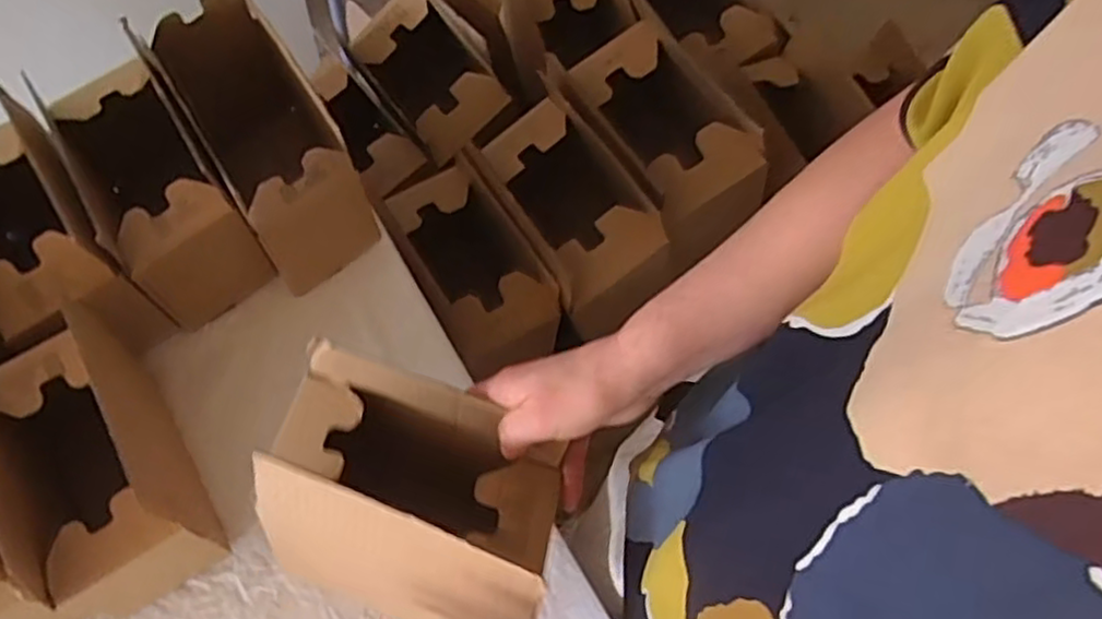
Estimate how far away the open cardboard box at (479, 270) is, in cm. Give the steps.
Edge pixels: (425, 177), (530, 359)
True span: about 23.8 cm
Span in the image = sqrt((530 - 425)^2 + (359 - 177)^2) = 210 px
Focal length: about 740 px
Distance from the camera = focal length * true span / span in the image = 740 * 23.8 / 210 = 83.9 cm
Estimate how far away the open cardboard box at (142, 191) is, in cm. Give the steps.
Edge pixels: (81, 88), (222, 314)
True span: about 24.3 cm
Span in the image = sqrt((222 - 81)^2 + (314 - 88)^2) = 266 px
Distance from the camera = focal length * true span / span in the image = 740 * 24.3 / 266 = 67.6 cm
